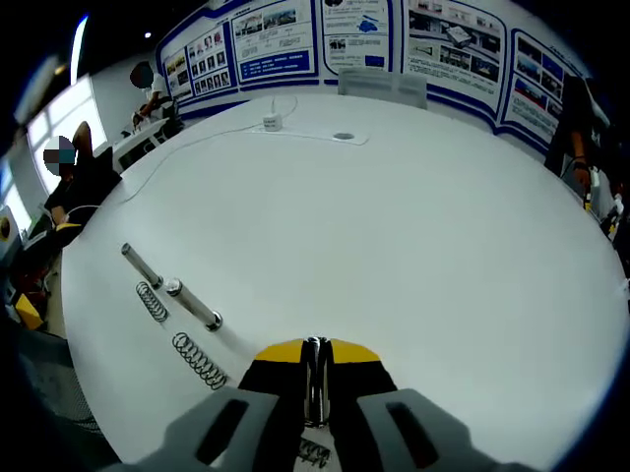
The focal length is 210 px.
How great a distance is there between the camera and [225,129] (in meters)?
0.49

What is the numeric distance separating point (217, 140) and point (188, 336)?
0.48 m

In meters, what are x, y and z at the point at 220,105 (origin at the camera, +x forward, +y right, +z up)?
(2.409, -1.515, 2.128)

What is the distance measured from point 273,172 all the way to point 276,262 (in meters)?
0.16

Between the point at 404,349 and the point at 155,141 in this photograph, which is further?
the point at 155,141

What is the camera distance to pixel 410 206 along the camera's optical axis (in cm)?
22.4

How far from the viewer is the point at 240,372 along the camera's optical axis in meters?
0.12

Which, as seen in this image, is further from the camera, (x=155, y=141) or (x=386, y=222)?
(x=155, y=141)

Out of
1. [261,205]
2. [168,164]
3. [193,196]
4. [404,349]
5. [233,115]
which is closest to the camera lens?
[404,349]

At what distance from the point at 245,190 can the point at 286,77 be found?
2.35 m

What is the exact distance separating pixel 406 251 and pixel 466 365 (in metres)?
0.12

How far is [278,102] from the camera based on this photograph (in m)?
0.69

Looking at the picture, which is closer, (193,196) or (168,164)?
(193,196)

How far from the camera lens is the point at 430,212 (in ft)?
0.71

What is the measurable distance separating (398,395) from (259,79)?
2854mm

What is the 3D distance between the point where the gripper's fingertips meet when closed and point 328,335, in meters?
0.01

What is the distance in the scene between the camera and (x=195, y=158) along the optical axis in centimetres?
36.6

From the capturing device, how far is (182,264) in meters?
0.18

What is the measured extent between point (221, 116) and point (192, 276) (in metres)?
0.77

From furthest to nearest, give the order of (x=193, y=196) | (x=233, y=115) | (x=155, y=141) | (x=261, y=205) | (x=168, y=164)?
1. (x=155, y=141)
2. (x=233, y=115)
3. (x=168, y=164)
4. (x=193, y=196)
5. (x=261, y=205)

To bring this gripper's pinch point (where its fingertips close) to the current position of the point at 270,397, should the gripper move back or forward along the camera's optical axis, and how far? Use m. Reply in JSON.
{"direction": "back", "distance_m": 0.073}

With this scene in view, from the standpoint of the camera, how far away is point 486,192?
0.816 ft

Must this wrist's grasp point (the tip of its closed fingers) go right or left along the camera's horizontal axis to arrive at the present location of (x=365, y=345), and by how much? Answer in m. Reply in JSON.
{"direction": "right", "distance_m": 0.029}

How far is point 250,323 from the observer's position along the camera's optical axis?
0.14m

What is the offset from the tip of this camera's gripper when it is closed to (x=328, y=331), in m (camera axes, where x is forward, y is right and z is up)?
(0.012, 0.003, 0.000)

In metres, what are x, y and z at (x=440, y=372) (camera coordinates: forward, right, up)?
(0.108, 0.087, -0.091)

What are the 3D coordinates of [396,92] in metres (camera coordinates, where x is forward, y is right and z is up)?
(0.724, 0.359, 0.699)
